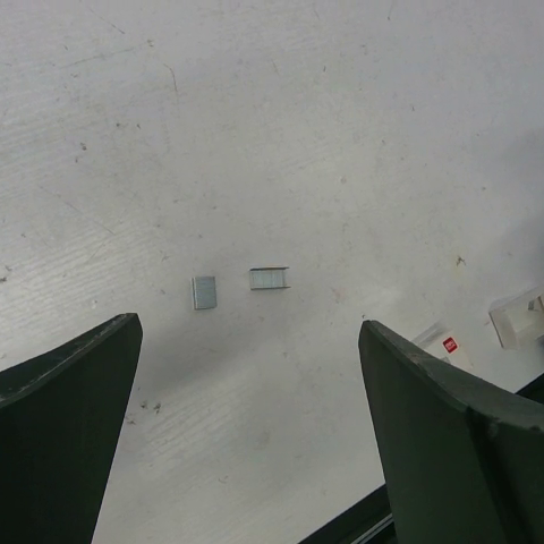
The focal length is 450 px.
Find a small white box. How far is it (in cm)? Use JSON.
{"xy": [526, 317], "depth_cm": 33.1}
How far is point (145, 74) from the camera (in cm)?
26.6
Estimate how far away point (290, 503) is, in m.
0.27
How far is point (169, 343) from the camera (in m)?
0.26
